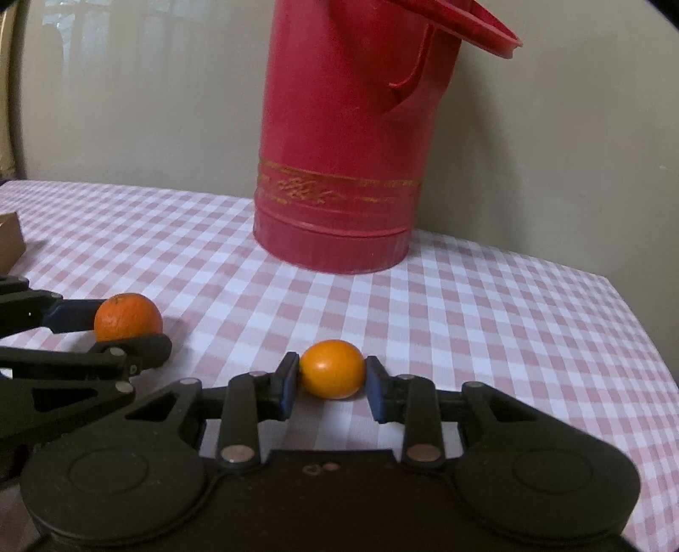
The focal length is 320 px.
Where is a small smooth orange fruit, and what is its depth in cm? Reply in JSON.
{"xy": [332, 368], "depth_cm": 13.0}
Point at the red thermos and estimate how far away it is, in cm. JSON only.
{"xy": [344, 140], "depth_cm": 19.9}
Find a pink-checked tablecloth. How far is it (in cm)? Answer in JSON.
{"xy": [488, 323], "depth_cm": 22.7}
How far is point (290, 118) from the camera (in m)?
0.204
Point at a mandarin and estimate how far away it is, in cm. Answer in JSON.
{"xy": [127, 316], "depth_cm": 14.0}
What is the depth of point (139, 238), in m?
0.262
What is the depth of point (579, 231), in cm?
33.0
